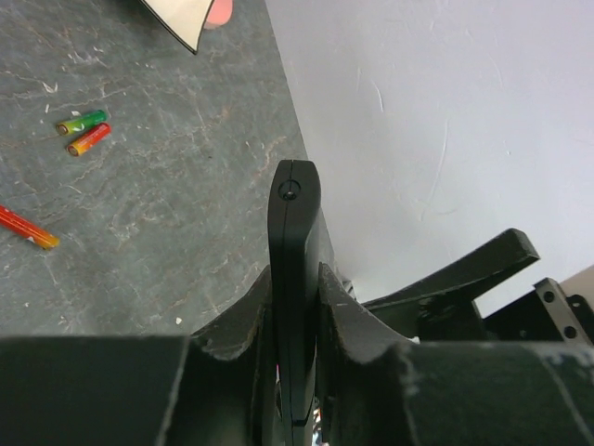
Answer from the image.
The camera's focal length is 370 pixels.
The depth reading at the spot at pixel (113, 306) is 29cm.
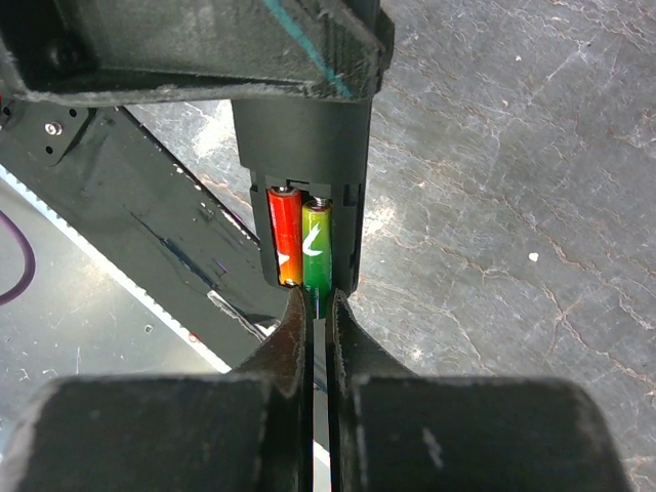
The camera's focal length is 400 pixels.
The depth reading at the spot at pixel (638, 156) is 26cm.
